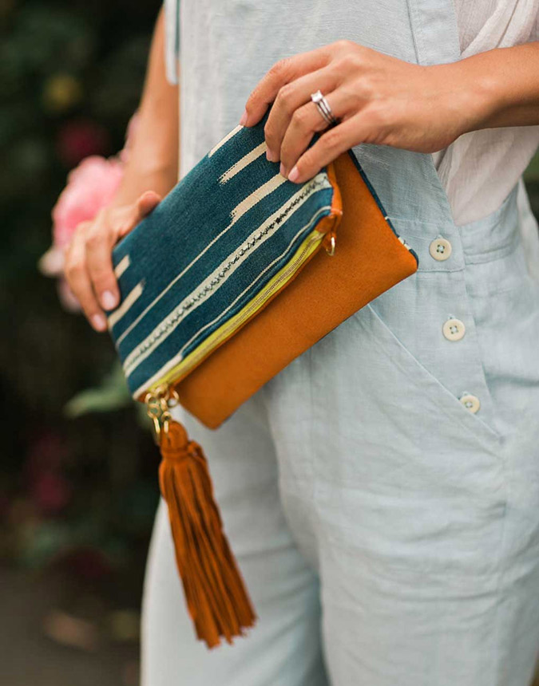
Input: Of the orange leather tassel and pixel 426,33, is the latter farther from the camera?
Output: no
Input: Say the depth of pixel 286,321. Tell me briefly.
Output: Maybe 28.7 in.
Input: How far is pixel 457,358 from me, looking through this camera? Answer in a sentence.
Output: Its depth is about 28.2 in.
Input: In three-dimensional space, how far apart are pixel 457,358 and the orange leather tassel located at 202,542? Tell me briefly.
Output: Estimated: 8.9 in.
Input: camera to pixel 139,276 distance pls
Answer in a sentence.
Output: Its depth is about 31.4 in.
